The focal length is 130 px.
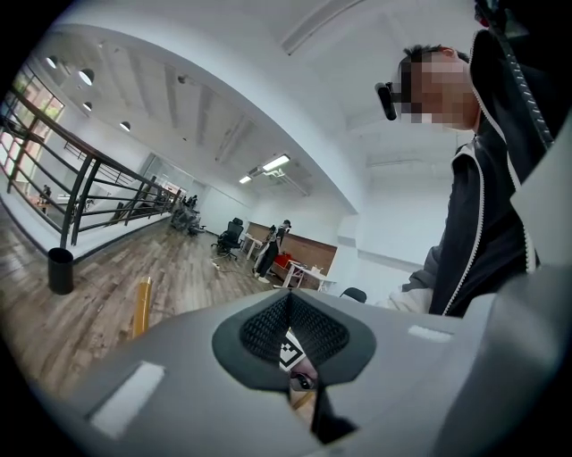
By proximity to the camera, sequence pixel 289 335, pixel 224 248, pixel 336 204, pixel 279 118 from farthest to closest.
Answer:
pixel 224 248 > pixel 336 204 > pixel 279 118 > pixel 289 335

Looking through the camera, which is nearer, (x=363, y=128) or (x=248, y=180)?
(x=363, y=128)

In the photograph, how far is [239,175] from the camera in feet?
20.423

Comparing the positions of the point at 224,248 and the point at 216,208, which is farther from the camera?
the point at 216,208

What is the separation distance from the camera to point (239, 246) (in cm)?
383.2

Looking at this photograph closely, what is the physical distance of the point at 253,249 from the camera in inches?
202.37

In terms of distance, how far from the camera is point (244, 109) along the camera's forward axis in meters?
1.137

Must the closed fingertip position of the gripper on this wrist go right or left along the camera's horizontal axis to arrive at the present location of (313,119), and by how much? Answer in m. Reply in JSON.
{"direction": "right", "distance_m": 0.341}

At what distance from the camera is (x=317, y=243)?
3293 mm

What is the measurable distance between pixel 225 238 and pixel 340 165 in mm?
3478

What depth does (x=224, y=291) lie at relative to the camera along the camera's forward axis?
1.807m

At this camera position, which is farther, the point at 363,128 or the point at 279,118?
the point at 363,128

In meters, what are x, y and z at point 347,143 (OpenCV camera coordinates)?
(1.031, -1.392, 2.010)

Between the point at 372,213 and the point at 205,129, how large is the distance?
5655 mm

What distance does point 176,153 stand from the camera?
4676 mm

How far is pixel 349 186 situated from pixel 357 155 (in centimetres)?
72.3

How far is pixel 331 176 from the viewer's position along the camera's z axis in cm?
181.4

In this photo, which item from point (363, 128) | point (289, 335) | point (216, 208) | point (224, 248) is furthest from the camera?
point (216, 208)

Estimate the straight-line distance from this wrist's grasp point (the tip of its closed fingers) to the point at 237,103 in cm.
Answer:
170.8

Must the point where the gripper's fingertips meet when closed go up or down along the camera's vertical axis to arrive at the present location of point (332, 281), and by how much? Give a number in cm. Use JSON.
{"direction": "down", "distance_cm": 100.0}

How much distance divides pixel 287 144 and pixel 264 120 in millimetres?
380

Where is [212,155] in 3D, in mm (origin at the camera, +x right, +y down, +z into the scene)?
(-3576, -3230, 5505)

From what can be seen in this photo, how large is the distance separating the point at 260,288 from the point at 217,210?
4.692 meters

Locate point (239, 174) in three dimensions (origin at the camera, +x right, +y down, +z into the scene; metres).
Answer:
(-2.350, -2.431, 6.223)

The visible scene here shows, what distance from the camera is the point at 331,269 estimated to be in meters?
2.576

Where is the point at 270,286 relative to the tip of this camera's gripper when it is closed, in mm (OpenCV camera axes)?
(-399, 1396, 2764)

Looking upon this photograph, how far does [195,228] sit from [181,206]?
84.5cm
